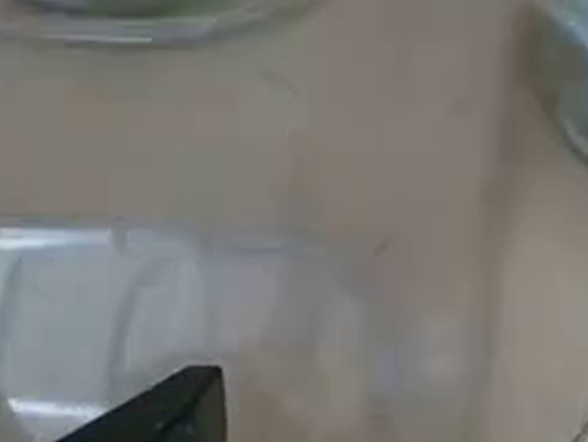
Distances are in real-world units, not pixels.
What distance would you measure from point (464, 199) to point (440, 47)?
38mm

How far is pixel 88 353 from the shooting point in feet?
0.613

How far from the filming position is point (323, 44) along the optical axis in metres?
0.205

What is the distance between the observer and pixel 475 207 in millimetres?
202

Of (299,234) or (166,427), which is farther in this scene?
(299,234)

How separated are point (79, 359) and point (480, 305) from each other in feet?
0.288

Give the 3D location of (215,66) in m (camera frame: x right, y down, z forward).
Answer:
(-0.017, -0.035, 0.201)

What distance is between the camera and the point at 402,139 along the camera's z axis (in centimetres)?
20.3

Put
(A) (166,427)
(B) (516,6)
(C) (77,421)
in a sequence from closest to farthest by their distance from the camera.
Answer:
(A) (166,427)
(C) (77,421)
(B) (516,6)

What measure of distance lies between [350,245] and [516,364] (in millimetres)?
46

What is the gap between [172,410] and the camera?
3.58 inches

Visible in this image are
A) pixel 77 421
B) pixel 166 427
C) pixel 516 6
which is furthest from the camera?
pixel 516 6

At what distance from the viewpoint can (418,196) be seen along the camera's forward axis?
0.200 metres

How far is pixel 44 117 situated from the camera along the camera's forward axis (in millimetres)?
195

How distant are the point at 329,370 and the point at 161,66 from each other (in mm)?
77

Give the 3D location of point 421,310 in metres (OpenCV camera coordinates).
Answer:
(0.029, 0.020, 0.195)

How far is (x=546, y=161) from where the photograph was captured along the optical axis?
0.678ft

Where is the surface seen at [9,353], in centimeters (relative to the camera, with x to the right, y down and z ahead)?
(-5.8, 2.7, 18.5)

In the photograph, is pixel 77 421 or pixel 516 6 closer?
pixel 77 421

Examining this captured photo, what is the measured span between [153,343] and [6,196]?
0.143 ft

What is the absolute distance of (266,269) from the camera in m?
0.193

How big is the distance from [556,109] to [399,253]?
0.053 m
